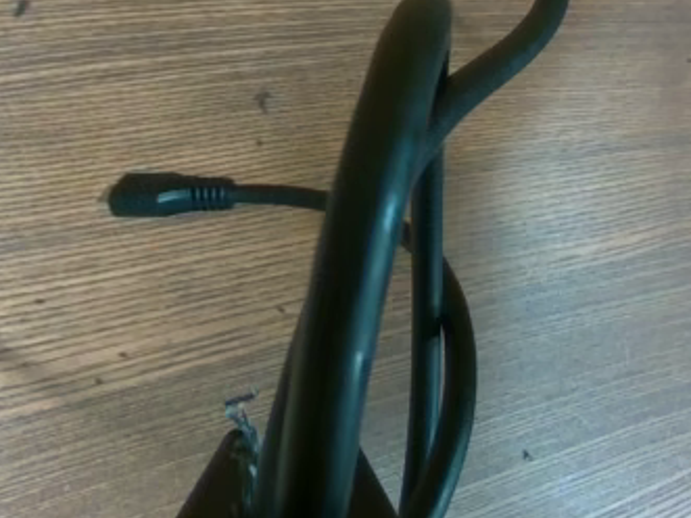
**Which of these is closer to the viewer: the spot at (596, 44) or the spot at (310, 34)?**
The spot at (310, 34).

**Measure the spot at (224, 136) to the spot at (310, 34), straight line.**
5.3 centimetres.

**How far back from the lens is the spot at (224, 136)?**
24.1 centimetres.

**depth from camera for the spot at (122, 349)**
22.8 centimetres.

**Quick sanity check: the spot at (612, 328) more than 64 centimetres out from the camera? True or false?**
False.

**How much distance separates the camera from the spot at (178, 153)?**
23.3 centimetres.

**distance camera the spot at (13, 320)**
21.1 centimetres.

